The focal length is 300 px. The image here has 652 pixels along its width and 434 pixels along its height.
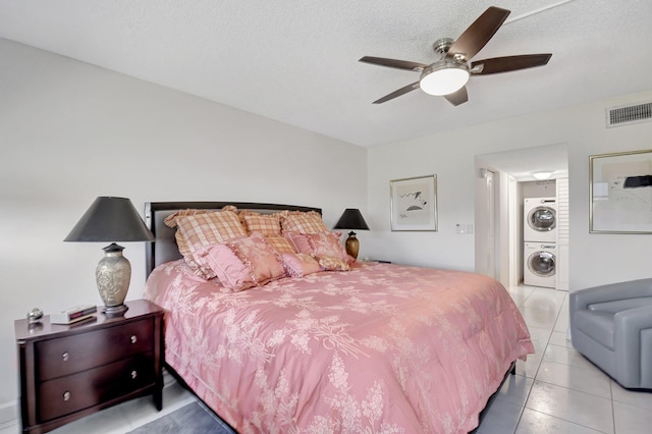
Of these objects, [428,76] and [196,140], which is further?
[196,140]

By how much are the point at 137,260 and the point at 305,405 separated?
6.25ft

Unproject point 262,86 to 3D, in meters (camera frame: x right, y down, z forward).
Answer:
(-0.54, -1.10, 2.50)

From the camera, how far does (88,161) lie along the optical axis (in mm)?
2117

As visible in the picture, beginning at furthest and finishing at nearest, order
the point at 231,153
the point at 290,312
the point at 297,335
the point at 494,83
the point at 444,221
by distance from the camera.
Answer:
the point at 444,221, the point at 231,153, the point at 494,83, the point at 290,312, the point at 297,335

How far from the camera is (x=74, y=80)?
2.07 metres

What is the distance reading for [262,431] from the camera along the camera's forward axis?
4.06 feet

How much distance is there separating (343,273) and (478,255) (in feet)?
7.15

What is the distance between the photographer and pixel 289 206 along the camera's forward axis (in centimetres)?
340

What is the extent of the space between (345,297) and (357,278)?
58cm

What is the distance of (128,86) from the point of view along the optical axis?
231cm

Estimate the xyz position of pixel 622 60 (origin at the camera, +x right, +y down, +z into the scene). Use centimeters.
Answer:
(212, -112, 213)

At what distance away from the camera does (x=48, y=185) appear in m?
1.96

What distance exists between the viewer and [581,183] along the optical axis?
294 cm

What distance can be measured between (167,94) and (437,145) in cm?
311

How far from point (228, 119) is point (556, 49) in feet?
8.72

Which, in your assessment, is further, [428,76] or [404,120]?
[404,120]

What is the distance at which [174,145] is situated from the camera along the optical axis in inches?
100

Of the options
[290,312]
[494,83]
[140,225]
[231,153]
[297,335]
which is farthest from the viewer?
[231,153]

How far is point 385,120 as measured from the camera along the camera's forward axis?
3.35 meters

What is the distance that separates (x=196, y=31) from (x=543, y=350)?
12.4 feet

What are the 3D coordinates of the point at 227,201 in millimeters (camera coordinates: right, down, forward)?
(-950, -153, 2873)

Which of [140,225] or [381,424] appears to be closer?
[381,424]
